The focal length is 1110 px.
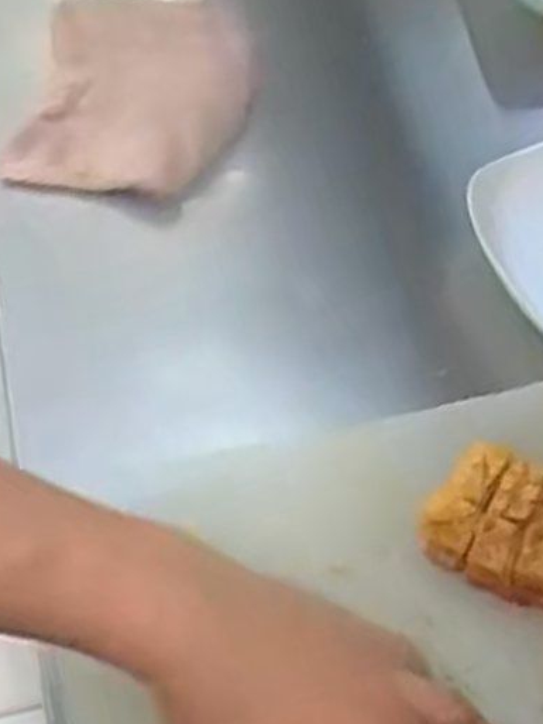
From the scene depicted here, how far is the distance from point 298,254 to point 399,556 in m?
0.208

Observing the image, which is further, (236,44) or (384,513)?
(236,44)

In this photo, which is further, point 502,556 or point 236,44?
point 236,44

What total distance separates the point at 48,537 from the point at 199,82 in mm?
384

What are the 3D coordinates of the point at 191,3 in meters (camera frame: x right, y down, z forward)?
(-0.051, -0.231, 0.715)

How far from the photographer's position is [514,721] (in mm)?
506

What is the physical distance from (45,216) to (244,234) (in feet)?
0.393

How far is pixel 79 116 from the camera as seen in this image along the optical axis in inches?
27.07

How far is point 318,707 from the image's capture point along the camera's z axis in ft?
1.368

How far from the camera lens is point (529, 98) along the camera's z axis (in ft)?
2.471

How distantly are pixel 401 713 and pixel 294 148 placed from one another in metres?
0.368

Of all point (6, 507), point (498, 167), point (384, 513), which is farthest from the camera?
point (498, 167)

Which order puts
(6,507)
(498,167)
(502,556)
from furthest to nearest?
(498,167) > (502,556) > (6,507)

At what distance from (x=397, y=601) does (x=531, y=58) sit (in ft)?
1.354

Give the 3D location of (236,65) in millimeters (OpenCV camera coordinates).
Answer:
(-22, -187, 697)

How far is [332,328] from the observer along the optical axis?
65.2 centimetres

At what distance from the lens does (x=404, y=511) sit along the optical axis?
55.4 cm

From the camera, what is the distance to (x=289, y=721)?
0.414 metres

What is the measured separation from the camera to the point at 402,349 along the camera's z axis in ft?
2.110

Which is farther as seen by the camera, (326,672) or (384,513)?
(384,513)

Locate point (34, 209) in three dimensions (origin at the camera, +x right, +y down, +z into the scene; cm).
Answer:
(-14.2, -9.2, 67.7)

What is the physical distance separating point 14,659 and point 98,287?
828mm

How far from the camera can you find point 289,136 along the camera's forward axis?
685mm
